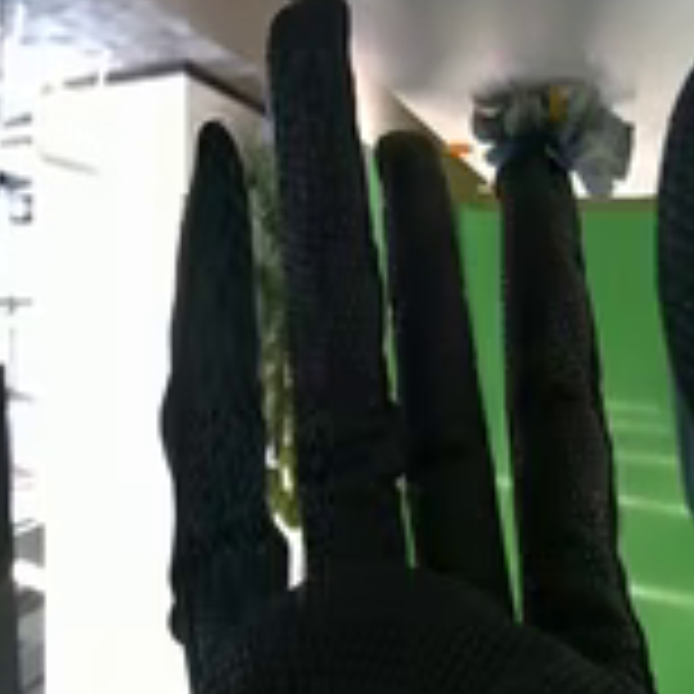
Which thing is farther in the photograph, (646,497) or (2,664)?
(646,497)

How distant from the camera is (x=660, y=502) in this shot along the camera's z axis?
0.997 meters

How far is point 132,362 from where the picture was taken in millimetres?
2935

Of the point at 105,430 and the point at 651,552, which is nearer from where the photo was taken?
the point at 651,552

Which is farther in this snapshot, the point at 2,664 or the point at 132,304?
the point at 132,304

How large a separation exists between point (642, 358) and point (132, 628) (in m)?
2.802

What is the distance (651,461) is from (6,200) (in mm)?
3618

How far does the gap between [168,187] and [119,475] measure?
3.101 feet

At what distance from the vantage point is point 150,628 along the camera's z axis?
9.587 ft

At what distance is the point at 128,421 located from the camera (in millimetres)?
2956

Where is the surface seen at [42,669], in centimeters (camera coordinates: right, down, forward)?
(-181.7, 109.4, 332.1)

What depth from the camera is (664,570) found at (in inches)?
40.05

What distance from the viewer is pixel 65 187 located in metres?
3.099

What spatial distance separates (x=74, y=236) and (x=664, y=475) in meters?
3.075

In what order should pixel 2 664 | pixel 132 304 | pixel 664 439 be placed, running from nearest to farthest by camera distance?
pixel 2 664
pixel 664 439
pixel 132 304

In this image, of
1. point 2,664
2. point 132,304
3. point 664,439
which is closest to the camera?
point 2,664

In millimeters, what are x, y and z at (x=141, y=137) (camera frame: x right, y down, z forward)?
(-1092, -638, 2887)

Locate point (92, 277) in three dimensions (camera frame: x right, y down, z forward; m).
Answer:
(-1.411, -0.222, 3.039)

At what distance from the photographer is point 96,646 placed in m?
3.084

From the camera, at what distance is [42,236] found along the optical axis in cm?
317.8

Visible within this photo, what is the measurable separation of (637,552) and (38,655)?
3.552 metres

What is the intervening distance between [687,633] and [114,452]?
111.03 inches

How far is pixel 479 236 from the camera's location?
3.929 ft
